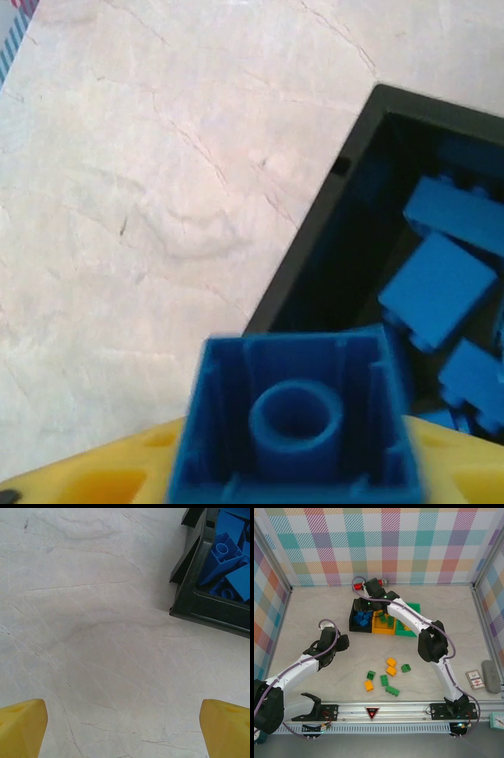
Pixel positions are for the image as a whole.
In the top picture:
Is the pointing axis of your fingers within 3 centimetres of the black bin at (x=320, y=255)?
Yep.
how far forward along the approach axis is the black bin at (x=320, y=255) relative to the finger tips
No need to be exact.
That'd be 9 centimetres.
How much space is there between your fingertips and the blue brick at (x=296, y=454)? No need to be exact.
That's about 2 centimetres.
